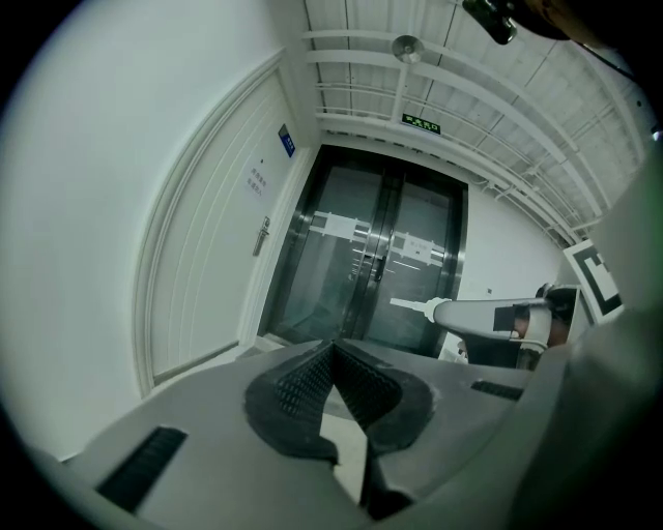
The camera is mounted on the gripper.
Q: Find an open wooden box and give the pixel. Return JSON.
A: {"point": null}
